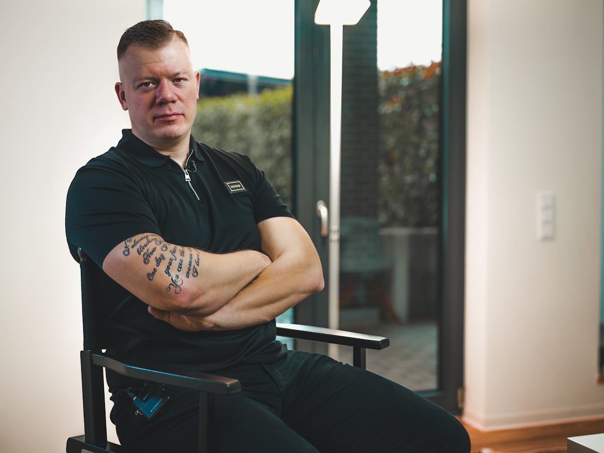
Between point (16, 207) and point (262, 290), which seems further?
point (16, 207)

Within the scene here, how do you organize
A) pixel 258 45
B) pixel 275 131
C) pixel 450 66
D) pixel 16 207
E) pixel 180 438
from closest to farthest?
pixel 180 438 → pixel 16 207 → pixel 450 66 → pixel 258 45 → pixel 275 131

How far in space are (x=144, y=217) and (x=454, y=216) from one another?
2.00m

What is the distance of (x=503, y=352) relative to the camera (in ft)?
9.74

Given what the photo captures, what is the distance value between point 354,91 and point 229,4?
3.00ft

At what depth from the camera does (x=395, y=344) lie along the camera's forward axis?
354 cm

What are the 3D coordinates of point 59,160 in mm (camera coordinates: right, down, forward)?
(-995, -271, 2385)

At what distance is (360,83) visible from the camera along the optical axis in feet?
10.7

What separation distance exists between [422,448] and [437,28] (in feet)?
7.51

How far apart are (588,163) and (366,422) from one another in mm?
2186

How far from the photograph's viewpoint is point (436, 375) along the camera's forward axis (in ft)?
10.6

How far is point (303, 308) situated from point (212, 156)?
124 cm

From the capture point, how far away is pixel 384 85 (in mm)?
3524

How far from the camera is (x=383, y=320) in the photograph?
359cm

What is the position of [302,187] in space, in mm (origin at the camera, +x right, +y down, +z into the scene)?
(4, -186, 2798)

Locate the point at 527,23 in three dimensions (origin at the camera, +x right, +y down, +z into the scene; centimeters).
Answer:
(111, -100, 292)

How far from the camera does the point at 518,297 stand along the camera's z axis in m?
2.98

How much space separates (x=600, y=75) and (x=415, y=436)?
2.38 meters

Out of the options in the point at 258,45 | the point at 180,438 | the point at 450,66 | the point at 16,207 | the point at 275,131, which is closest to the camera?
the point at 180,438

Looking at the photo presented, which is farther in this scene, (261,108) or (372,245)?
(261,108)

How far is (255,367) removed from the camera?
154 cm

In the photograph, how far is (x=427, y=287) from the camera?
3.82 metres

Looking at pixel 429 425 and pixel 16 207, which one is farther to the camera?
pixel 16 207
